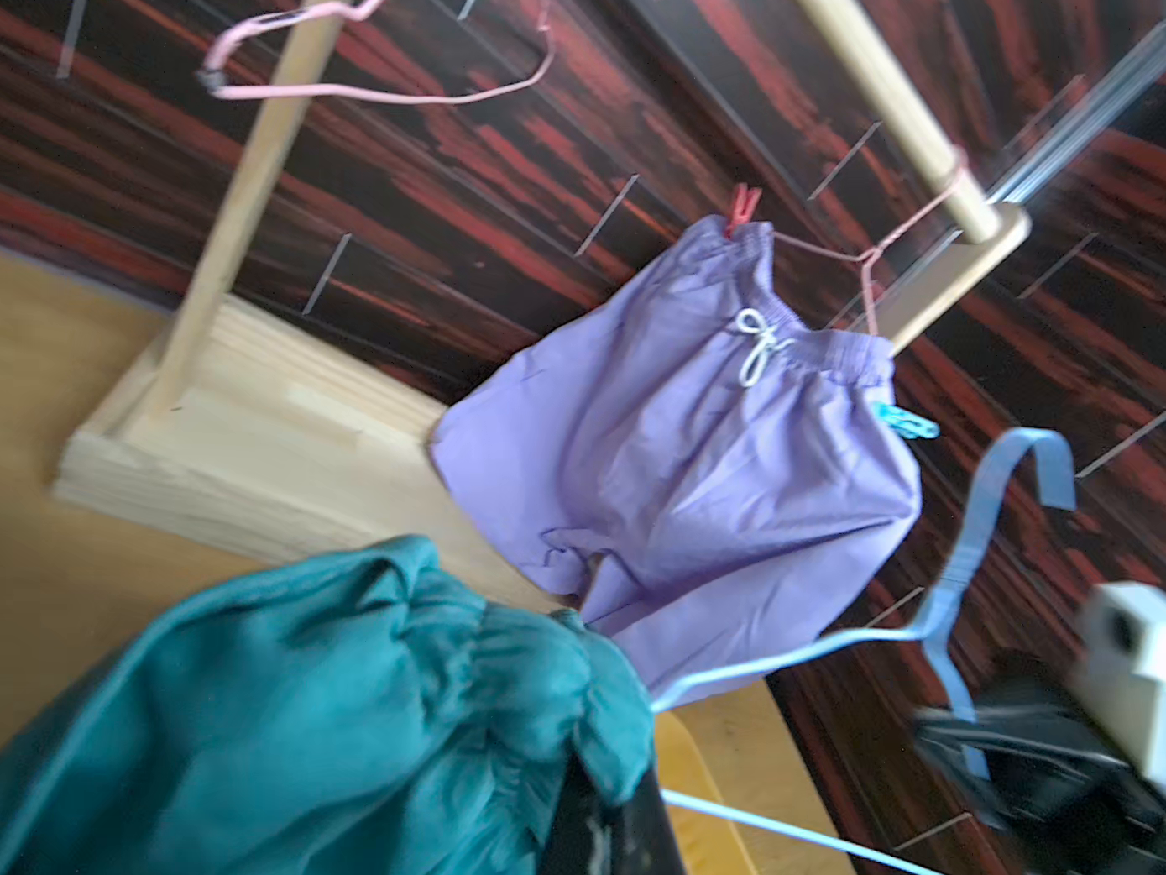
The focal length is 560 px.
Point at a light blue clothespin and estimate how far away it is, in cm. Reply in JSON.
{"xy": [899, 423], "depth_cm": 44.7}
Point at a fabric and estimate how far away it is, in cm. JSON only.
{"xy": [687, 497], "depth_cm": 50.4}
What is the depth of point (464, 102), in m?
0.533
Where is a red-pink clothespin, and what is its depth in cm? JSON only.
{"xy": [742, 210], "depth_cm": 60.3}
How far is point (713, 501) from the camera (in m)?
0.495
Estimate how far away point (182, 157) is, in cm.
49.2
